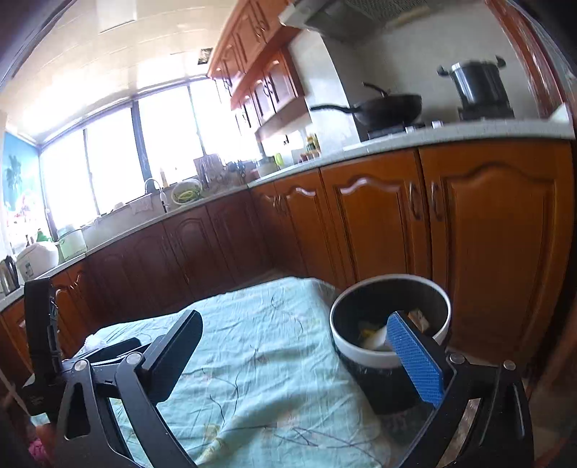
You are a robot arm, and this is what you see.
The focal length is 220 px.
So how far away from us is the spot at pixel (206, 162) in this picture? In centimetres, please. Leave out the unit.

178.3

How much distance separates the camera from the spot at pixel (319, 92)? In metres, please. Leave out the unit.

1.048

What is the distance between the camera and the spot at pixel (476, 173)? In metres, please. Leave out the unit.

0.380

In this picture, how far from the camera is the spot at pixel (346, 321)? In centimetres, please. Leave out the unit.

37.7

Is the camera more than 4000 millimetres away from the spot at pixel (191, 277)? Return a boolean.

false

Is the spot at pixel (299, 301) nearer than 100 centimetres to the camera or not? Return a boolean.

true

